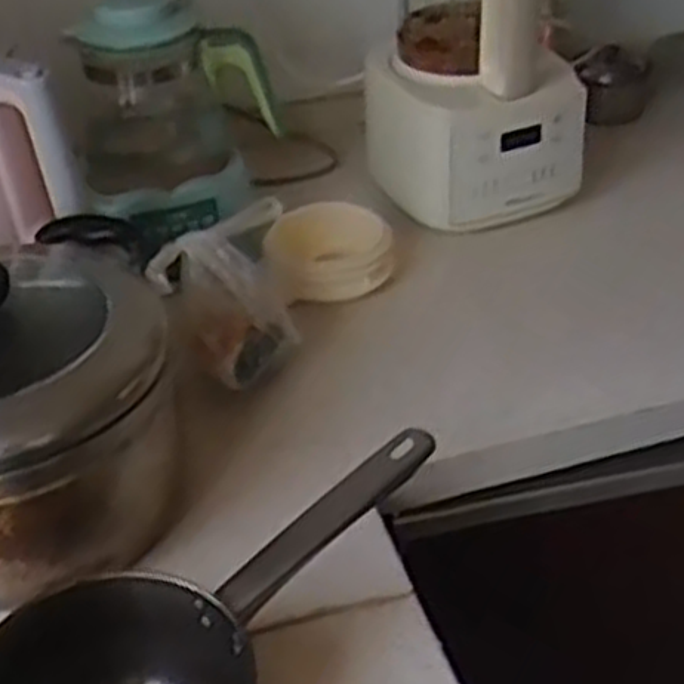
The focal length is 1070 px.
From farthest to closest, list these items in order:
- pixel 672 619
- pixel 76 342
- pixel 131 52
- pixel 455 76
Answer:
pixel 672 619, pixel 455 76, pixel 131 52, pixel 76 342

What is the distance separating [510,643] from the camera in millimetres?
1289

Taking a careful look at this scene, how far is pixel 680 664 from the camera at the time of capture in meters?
1.27

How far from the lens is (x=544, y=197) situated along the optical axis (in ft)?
3.41

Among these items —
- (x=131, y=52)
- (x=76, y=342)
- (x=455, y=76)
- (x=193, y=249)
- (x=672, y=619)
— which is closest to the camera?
(x=76, y=342)

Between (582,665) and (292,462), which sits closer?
(292,462)

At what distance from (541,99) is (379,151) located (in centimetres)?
18.0

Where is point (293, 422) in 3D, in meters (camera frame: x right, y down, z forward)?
(-0.039, 0.066, 0.876)

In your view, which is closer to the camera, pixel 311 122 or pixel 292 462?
pixel 292 462

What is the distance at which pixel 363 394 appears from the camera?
895 millimetres

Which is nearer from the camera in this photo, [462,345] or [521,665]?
[462,345]

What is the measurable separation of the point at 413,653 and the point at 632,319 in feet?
1.44

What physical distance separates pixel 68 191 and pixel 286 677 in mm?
426

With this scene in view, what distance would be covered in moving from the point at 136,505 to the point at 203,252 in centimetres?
21.8

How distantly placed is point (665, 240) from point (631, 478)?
0.887 ft

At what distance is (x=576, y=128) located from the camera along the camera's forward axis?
1038mm

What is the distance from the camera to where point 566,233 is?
1.08 m

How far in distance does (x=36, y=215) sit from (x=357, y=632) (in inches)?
17.12

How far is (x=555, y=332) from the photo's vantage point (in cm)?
96.9

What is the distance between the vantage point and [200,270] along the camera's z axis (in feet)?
2.79

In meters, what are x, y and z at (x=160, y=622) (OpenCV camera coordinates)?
(-0.109, 0.169, 0.642)

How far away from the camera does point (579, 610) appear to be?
1.26m

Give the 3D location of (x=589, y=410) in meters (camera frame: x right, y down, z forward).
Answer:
(0.203, 0.057, 0.882)
